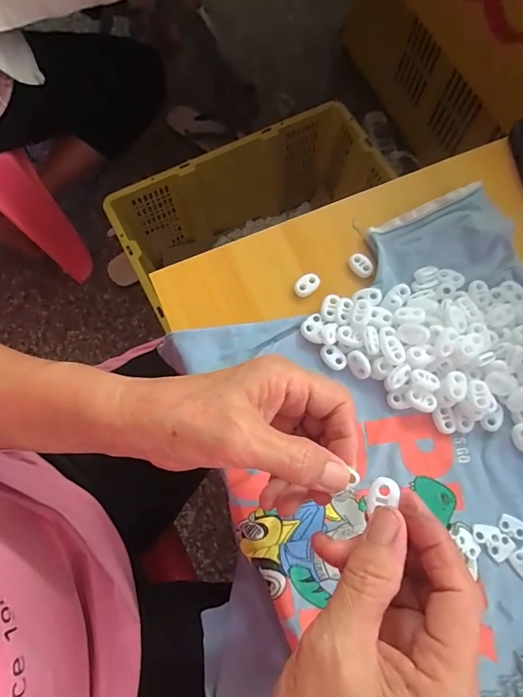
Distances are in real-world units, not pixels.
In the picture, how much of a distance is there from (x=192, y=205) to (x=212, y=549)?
0.644 m

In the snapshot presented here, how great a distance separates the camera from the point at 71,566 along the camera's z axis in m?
0.300

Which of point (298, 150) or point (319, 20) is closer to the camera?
point (298, 150)

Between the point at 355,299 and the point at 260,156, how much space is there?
0.529m

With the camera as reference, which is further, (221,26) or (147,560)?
(221,26)

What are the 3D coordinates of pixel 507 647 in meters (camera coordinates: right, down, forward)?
(0.160, 0.194, 0.270)

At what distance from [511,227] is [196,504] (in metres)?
0.691

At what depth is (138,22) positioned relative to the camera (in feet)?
3.236

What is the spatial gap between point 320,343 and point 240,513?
13.9 cm

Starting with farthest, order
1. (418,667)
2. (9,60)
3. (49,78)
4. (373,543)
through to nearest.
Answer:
(49,78) > (9,60) > (373,543) > (418,667)

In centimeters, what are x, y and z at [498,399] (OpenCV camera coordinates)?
(17.8, 3.8, 31.0)

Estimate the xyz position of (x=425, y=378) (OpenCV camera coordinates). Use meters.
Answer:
(0.121, 0.022, 0.307)

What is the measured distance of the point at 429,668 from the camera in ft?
0.525

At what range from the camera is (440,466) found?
0.999ft

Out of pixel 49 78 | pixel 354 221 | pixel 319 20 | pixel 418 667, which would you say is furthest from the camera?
pixel 319 20

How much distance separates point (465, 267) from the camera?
347mm

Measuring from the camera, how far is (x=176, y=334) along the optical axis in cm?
33.0

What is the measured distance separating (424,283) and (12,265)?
2.886 ft

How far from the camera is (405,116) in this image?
0.956 metres

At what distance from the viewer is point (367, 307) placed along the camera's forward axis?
1.050ft

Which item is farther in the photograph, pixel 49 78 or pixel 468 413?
pixel 49 78

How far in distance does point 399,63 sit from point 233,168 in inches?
19.11

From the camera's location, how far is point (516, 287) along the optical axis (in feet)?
1.097
